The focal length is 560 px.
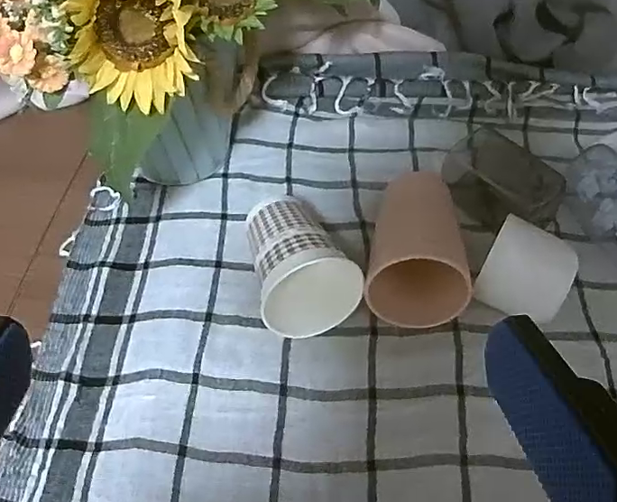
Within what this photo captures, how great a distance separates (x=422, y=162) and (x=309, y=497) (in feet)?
1.071

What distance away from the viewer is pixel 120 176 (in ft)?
1.295

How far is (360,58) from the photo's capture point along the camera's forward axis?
566 mm

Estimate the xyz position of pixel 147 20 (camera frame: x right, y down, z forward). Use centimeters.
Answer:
(-10.0, -14.3, 31.5)

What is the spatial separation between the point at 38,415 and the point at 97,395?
4.7 centimetres

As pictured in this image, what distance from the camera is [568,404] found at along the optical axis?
0.275ft

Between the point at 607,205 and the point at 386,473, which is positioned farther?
the point at 607,205

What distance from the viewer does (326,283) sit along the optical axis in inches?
14.93

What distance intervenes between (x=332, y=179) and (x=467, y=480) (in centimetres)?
29.7

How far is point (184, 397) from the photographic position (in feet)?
1.207

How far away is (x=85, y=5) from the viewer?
293mm

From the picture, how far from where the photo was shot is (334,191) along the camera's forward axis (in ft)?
1.651

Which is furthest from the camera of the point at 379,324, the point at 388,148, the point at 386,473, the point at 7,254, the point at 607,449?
the point at 388,148

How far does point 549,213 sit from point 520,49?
213 millimetres

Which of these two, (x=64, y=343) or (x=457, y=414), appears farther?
(x=64, y=343)

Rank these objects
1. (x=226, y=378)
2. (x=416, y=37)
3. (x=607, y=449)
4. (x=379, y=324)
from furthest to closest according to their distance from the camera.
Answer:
(x=416, y=37) → (x=379, y=324) → (x=226, y=378) → (x=607, y=449)

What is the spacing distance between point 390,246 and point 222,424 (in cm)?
16.5

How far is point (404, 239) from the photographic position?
14.62 inches

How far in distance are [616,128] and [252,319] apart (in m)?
0.451

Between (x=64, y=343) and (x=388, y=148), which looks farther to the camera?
(x=388, y=148)

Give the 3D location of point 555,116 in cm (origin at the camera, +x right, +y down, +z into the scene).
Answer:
(27.5, -13.8, 55.7)

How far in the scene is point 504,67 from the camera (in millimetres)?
557

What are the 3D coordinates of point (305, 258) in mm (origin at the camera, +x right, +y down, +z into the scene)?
(-2, 5, 363)
